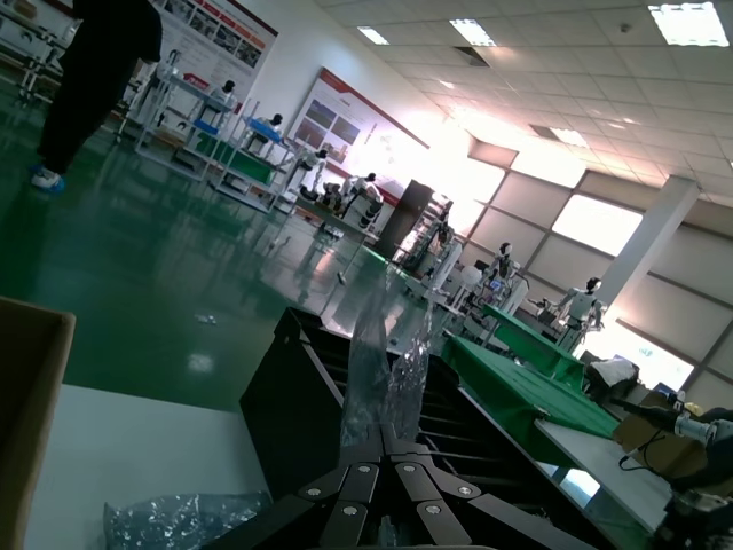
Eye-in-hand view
**Judging by depth only, is pixel (663,55) nearer to the viewer than pixel (682,198)? Answer in JSON.**
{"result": true}

**Please estimate how far pixel (663,55) lies from pixel (682,198). [metres] Answer in JSON.**
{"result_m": 2.67}

**What's the distance from my viewpoint to pixel (462,215), in metres? Answer in JSON.**
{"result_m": 9.05}

**From the camera's point of view, which is nearer: pixel (182,213) or pixel (675,322)? Answer in JSON.**
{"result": "pixel (182,213)"}

**From the viewpoint of this shot, is pixel (52,281) under 4m away? Answer in JSON.**
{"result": true}

